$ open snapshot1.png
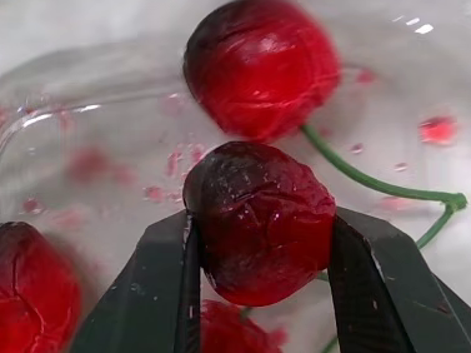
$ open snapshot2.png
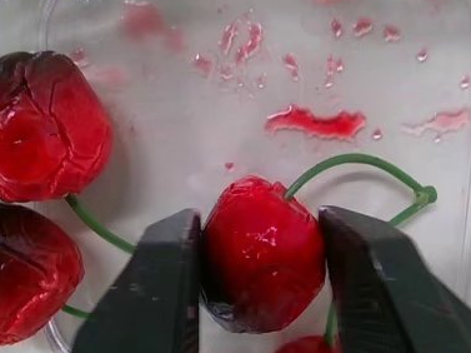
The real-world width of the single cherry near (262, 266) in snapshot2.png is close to 2.2 centimeters.
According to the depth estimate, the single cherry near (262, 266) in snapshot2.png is 8.9 centimeters from the camera.
